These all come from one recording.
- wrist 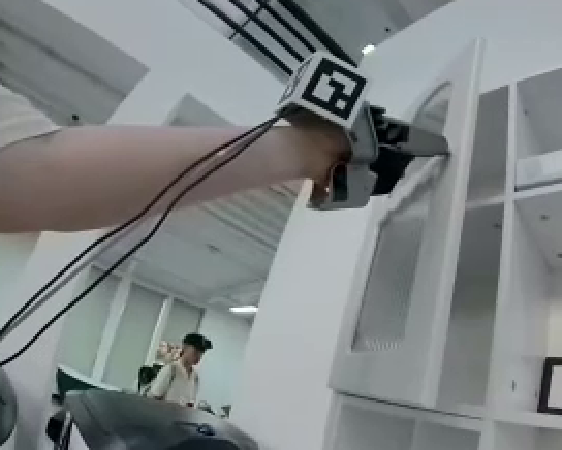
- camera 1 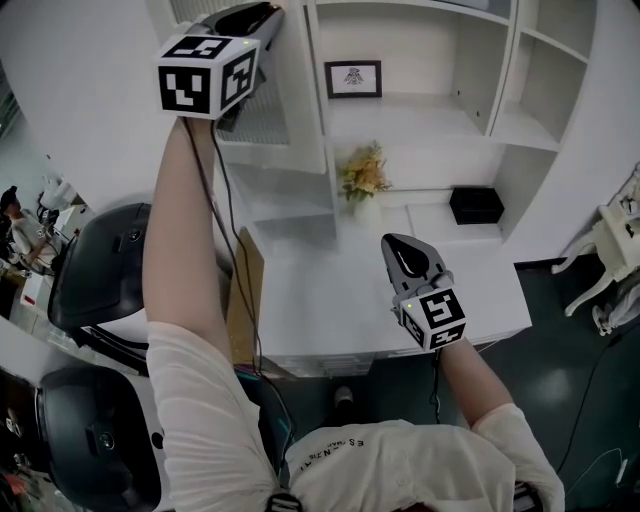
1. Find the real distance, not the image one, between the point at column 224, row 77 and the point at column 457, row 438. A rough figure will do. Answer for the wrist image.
1.9 meters
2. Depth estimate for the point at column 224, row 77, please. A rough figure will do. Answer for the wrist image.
1.8 meters
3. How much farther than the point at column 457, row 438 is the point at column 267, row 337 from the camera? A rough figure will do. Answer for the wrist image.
0.9 meters
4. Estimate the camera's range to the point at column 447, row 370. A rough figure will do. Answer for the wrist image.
0.5 meters
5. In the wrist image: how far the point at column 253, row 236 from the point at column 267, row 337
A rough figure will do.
2.1 meters
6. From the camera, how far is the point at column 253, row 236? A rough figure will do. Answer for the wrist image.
3.3 meters
